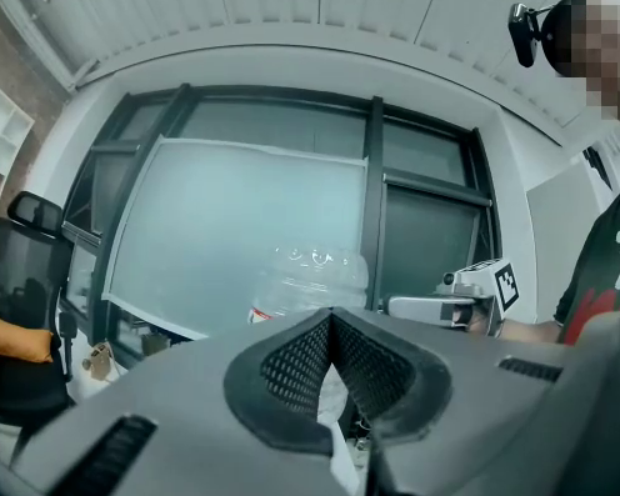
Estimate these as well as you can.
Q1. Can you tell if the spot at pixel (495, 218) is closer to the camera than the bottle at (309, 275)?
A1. nope

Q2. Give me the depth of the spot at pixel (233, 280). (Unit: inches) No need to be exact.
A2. I'd estimate 40 in.

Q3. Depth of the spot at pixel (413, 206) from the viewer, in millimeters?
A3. I'd estimate 1105 mm.

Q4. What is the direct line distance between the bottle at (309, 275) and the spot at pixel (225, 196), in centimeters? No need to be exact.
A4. Roughly 96 cm in a straight line.

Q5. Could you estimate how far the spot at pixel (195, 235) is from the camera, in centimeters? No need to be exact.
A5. It's about 105 cm away.

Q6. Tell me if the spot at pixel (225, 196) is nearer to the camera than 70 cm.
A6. nope

